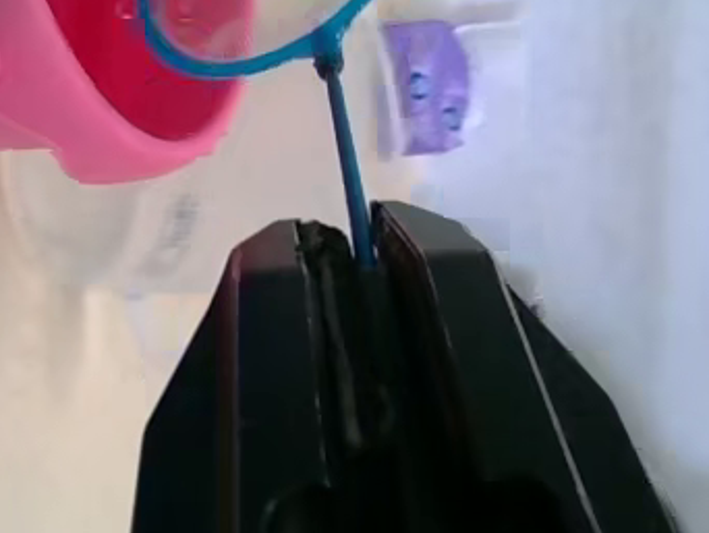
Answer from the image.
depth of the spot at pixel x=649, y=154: 33.4 in
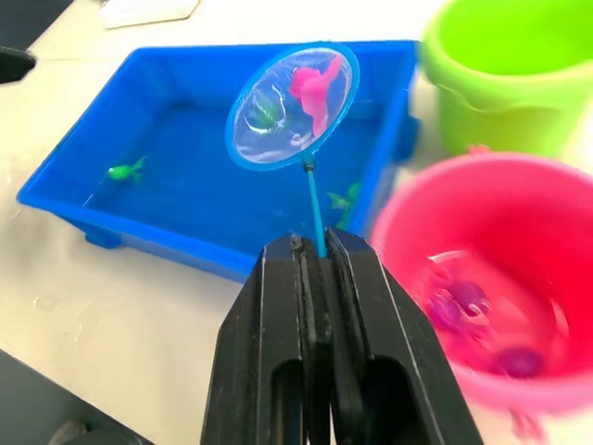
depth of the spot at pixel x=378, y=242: 6.9 in
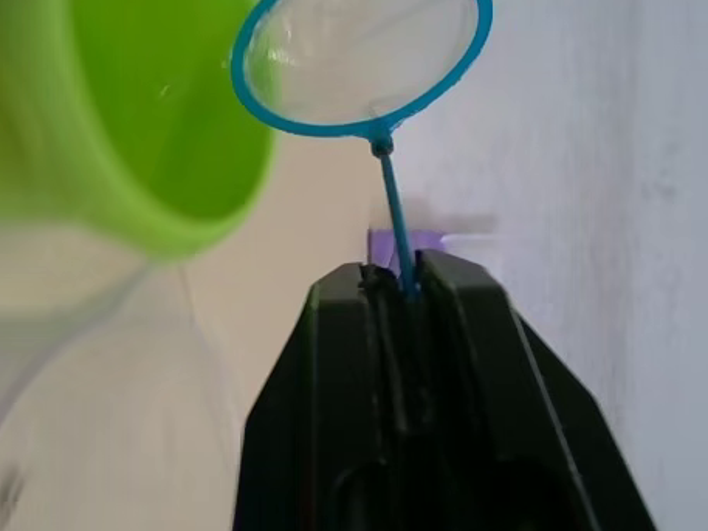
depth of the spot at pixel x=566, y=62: 26.1 in
